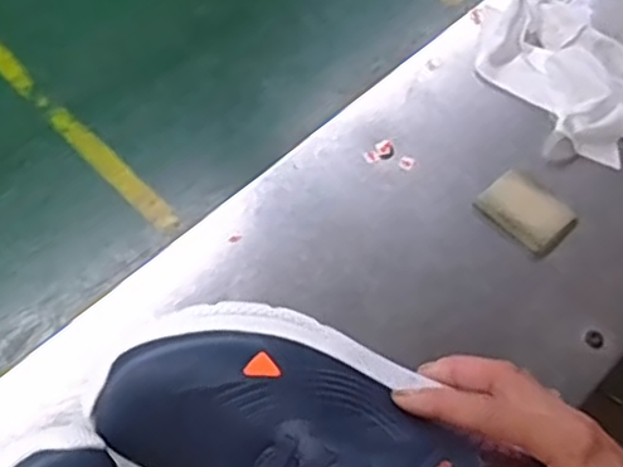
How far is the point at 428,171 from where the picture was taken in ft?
1.965

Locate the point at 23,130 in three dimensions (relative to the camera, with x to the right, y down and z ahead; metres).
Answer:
(-0.234, -0.083, 0.623)

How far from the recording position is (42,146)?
617mm

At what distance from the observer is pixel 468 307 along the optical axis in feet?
1.803

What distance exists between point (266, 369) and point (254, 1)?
44.6 cm

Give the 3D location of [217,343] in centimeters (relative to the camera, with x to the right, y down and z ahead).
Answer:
(-4.7, 5.3, 38.4)

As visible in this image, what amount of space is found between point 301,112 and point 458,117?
13.1 centimetres

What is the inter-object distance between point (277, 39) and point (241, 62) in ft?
0.136

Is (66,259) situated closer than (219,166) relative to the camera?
Yes

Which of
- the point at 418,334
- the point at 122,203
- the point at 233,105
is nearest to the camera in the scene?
the point at 418,334

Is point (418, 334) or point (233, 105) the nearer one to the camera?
point (418, 334)

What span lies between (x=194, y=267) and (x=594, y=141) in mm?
320

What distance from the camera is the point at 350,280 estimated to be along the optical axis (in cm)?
55.1

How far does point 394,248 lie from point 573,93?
19.6 cm

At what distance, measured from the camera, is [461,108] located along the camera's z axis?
24.64 inches

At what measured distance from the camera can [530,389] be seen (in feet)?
1.327

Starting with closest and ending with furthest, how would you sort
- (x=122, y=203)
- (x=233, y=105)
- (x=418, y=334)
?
(x=418, y=334) → (x=122, y=203) → (x=233, y=105)

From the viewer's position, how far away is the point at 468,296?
55.4 centimetres

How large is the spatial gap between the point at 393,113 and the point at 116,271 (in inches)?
9.69

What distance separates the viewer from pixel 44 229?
577 mm

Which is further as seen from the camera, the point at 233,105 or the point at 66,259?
the point at 233,105

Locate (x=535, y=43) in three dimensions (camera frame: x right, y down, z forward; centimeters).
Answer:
(18.7, -16.1, 67.6)

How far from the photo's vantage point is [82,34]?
2.259 feet
